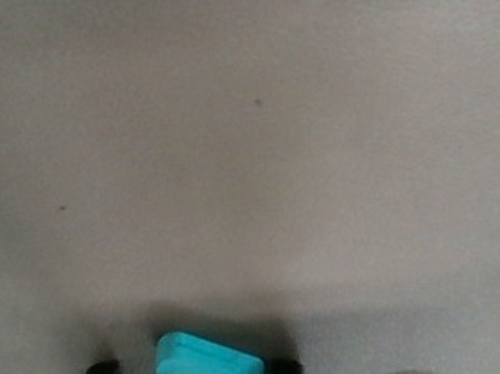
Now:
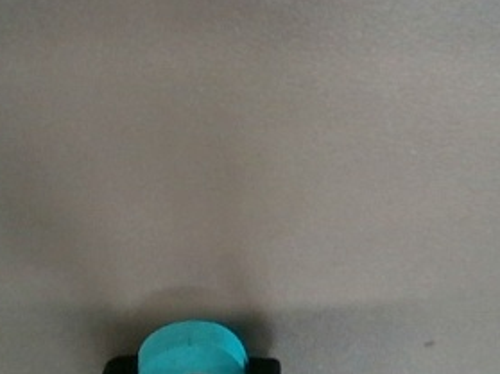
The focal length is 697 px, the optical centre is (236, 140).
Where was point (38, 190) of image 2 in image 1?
[302, 295]
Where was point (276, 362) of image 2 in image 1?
on the gripper
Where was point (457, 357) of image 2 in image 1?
out of view
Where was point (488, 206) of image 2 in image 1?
out of view
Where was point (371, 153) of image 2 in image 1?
out of view
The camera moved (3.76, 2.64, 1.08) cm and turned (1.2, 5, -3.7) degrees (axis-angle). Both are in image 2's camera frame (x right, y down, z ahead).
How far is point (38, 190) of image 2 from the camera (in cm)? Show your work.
Same point in image 1: (302, 295)
Lens distortion: small
With the camera's turn undone = (302, 295) rotated by (-1.2, -5, 3.7) degrees = (231, 312)
Parallax in x = 231 − 38 = 193 px
Pixels from centre = 231 − 236 = -5 px
Depth = (focal length × move right − pixels from centre × move ahead) / parallax = (697 × 3.76 − (-5) × 1.08) / 193 = (2620.72 − (-5.4)) / 193 = 2626.12 / 193 = 13.6 cm
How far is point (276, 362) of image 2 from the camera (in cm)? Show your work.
Same point in image 1: it moves with the camera, so can't triangulate
Estimated depth ≈ 15.6 cm
